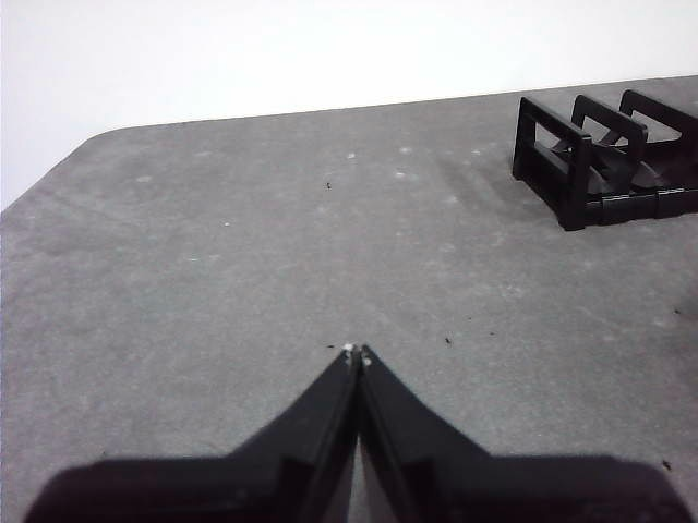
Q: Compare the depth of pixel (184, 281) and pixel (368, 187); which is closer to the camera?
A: pixel (184, 281)
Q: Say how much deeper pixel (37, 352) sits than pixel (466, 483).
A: 27.4 centimeters
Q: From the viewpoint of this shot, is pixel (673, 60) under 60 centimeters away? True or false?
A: false
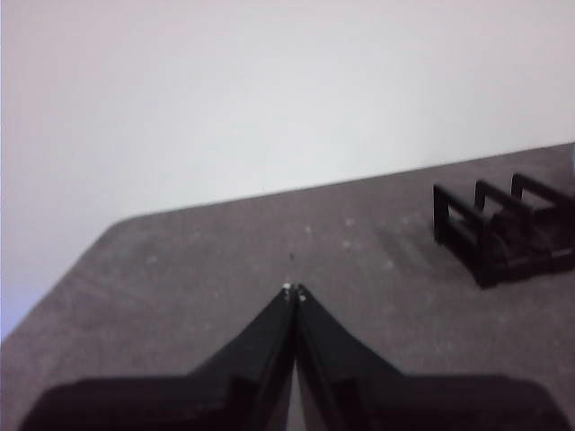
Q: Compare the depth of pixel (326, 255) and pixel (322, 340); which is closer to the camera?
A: pixel (322, 340)
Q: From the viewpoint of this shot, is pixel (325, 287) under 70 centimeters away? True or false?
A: true
